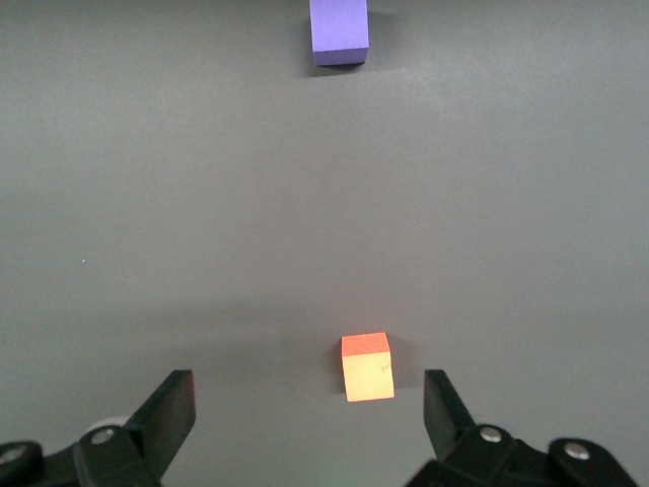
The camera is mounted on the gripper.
(1) How wide do my fingers need to spread to hold the orange block near x=366, y=367, in m?
Solution: 0.061 m
(2) Longest side of the orange block near x=366, y=367 — how long, in m?
Solution: 0.085 m
(3) Let me know the depth of the purple block near x=338, y=32. Use m.
Solution: 0.422 m
(4) How far does the camera sit from the orange block near x=366, y=367, in m?
Solution: 0.489 m
